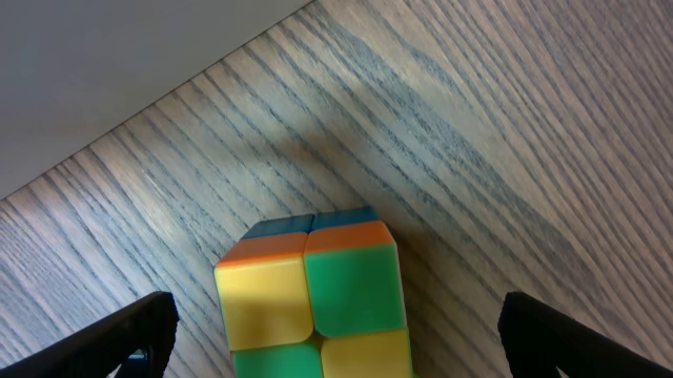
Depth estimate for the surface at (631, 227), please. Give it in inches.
5.4 inches

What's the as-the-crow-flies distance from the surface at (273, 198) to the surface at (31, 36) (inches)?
4.5 inches

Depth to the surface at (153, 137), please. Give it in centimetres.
13.5 centimetres

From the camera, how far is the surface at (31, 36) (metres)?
0.132 metres

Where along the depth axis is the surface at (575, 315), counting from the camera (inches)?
5.6 inches

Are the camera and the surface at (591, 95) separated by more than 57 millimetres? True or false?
true

